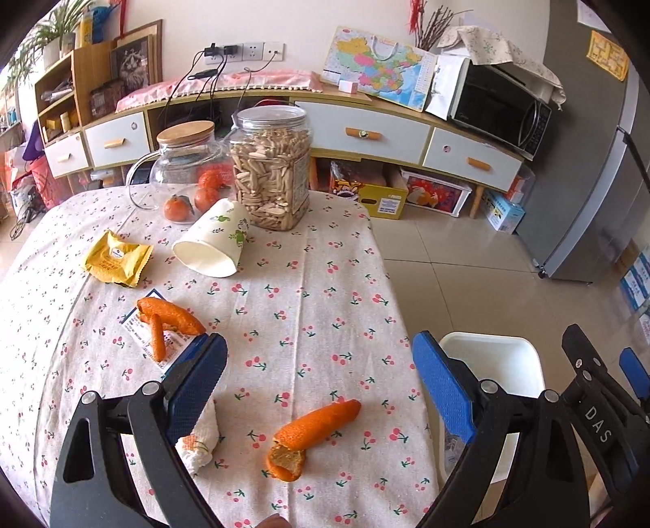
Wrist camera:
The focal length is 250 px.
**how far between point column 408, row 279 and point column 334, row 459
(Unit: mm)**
637

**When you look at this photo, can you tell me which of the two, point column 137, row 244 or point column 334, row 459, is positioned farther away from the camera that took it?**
point column 137, row 244

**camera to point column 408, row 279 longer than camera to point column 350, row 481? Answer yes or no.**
Yes

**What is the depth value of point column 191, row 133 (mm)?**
258

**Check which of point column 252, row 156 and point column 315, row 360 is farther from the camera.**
point column 252, row 156

